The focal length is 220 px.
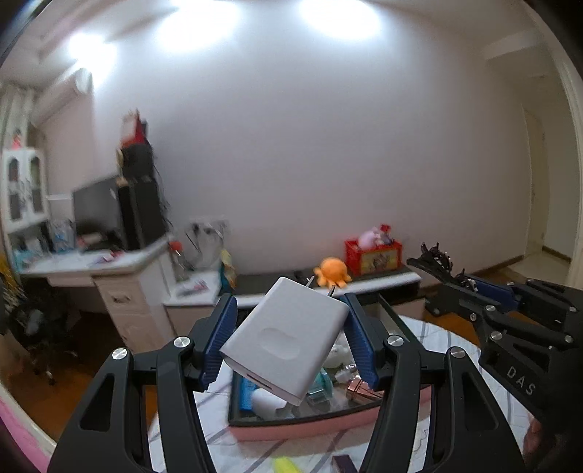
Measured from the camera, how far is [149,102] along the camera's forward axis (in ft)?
3.541

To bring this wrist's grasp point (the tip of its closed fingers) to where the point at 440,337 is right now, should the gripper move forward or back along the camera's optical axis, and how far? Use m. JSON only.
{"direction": "forward", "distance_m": 0.187}

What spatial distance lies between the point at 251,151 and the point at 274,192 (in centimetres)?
28.1

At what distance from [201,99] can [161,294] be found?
1.165 meters

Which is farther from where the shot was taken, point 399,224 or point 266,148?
point 399,224

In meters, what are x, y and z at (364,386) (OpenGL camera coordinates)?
(0.099, -0.185, -0.227)

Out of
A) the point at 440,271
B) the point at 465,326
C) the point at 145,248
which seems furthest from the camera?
the point at 465,326

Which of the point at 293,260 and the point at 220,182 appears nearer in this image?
the point at 220,182

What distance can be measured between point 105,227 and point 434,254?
1593 millimetres

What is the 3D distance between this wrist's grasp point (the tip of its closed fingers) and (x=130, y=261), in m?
1.013

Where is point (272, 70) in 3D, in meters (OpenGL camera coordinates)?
(-0.086, 1.048, -1.104)

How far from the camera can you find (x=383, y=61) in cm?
110.9

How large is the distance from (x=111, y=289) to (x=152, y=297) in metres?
0.225

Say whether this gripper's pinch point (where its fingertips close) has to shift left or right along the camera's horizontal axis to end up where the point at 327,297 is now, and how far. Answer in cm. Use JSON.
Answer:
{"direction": "right", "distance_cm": 1.9}

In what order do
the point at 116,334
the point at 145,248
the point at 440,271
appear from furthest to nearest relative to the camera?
the point at 116,334
the point at 145,248
the point at 440,271

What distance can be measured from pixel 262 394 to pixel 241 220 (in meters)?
1.176

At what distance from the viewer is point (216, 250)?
1.352 m

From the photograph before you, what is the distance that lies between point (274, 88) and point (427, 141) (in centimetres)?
113.9

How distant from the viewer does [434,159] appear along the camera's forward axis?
1.325 meters

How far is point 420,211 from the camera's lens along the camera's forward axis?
142.1cm

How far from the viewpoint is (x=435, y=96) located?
1.190 meters

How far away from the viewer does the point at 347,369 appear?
0.266 m

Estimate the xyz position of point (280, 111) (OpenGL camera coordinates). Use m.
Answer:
(-0.033, 0.765, -1.182)

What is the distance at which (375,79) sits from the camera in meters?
1.152

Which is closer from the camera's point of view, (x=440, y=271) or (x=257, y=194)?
(x=440, y=271)

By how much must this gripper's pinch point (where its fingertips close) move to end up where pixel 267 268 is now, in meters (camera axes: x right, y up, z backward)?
(-0.119, -0.150, -1.300)

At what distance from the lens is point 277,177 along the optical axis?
1288 millimetres
